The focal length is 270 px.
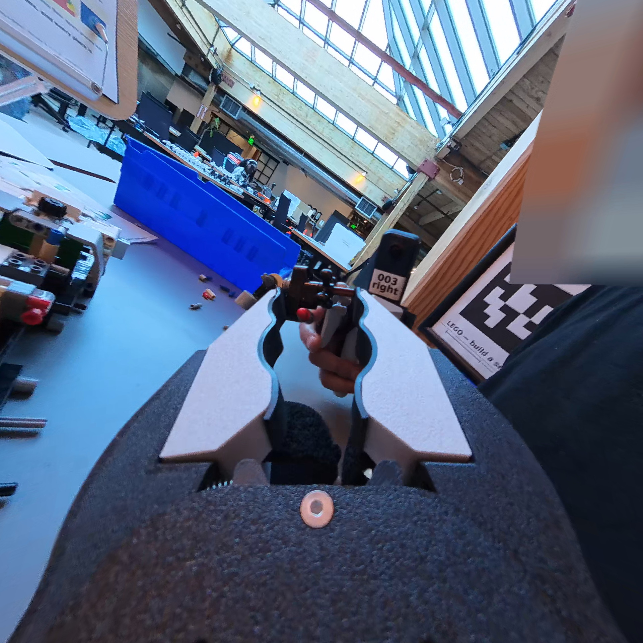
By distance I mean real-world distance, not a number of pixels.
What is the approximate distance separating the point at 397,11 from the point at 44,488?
7084 mm

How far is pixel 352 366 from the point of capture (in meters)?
0.278

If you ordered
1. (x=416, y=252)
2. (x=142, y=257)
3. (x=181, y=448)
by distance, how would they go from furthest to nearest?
(x=142, y=257) > (x=416, y=252) > (x=181, y=448)

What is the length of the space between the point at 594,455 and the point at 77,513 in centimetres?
26.8

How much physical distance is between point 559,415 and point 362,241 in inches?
167.43

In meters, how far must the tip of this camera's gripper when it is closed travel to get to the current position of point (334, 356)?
0.137

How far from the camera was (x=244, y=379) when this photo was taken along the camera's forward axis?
8.2cm

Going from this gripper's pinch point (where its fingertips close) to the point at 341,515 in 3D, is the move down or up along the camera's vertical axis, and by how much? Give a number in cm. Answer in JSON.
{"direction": "down", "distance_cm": 5.0}

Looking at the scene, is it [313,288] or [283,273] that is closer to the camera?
[313,288]

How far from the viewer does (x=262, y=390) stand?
0.078 metres

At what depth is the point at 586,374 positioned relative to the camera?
0.721 feet

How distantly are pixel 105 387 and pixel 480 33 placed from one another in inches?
243.52

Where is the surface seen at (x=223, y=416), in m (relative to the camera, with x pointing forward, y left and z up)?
(0.071, 0.026, -0.025)

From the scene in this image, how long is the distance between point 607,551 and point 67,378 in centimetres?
32.6

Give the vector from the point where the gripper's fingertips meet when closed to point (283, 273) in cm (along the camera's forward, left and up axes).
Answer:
(35.9, 7.2, 7.7)

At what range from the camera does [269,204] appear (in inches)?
185.97

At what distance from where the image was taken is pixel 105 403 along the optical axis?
16.2cm

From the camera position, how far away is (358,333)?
0.108 m

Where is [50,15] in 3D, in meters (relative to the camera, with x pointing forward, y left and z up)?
(0.317, 0.318, 0.359)

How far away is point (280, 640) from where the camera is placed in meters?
0.037

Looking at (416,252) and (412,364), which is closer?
(412,364)

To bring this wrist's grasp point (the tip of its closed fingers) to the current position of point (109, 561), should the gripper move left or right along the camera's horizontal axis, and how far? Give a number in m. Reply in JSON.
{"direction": "left", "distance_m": 0.035}

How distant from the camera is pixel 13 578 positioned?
0.093m

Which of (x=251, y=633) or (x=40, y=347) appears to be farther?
(x=40, y=347)

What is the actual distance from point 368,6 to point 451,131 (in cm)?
273.2

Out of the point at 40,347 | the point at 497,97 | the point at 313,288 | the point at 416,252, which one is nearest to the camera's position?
the point at 313,288

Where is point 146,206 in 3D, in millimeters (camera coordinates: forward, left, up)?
(425, 276, 182)
